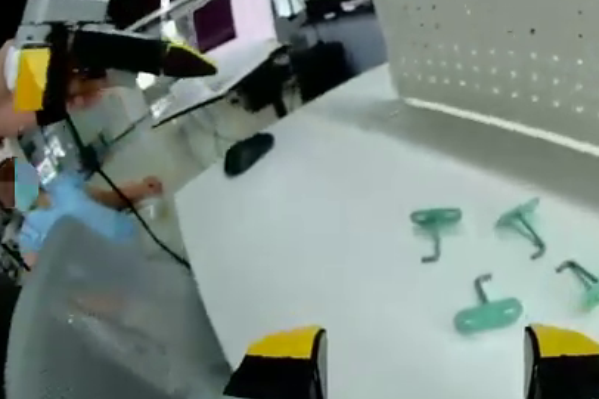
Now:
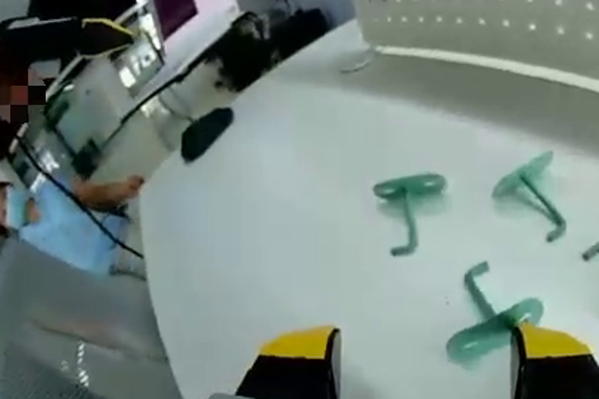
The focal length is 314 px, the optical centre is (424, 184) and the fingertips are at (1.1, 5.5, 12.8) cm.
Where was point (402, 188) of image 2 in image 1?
[431, 216]
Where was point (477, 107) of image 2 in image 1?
[488, 159]
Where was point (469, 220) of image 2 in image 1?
[477, 241]
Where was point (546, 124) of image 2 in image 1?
[547, 179]
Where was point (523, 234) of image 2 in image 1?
[514, 253]
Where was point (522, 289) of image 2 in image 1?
[509, 291]
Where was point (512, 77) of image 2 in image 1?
[519, 137]
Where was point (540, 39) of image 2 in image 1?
[544, 109]
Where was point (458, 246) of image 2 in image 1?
[468, 258]
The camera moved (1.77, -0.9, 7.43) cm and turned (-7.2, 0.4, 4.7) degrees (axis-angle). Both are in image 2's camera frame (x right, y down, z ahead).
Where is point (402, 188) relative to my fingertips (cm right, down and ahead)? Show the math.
Match in image 1: (431, 216)
Lens distortion: small
Corrected for the turn = (431, 216) rotated by (7.2, -0.4, -4.7) degrees = (430, 176)
Shift in x = 430 - 402 = 28 px
Pixels from centre = 430 - 424 = 6 px
Depth = (focal length × move right - pixels from centre × move ahead) / shift = (314 × 1.77 - 6 × 7.43) / 28 = (555.78 - 44.58) / 28 = 511.2 / 28 = 18.3 cm
Right of the camera = (x - centre x) × depth / focal length = (402 - 424) × 18.3 / 314 = -1.3 cm
Down from the camera = (y - centre y) × depth / focal length = (188 - 184) × 18.3 / 314 = 0.2 cm
Offset = (right, down, depth) - fingertips = (-1.3, 0.2, 18.3) - (1.1, 5.5, 12.8) = (-2.4, -5.3, 5.5) cm
Between the fingers? no
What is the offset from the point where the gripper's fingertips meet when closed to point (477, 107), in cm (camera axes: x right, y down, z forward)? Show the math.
Match in image 1: (488, 159)
Lens distortion: small
Corrected for the turn = (488, 159) rotated by (7.2, -0.4, -4.7) degrees = (483, 114)
Shift in y = 114 - 107 = 7 px, too small to triangulate
Depth by eye ≈ 25.2 cm
Right of the camera ≈ 4.4 cm
Down from the camera ≈ -6.4 cm
Offset = (right, down, depth) - fingertips = (4.4, -6.4, 25.2) - (1.1, 5.5, 12.8) = (3.3, -11.9, 12.4) cm
Between the fingers? no
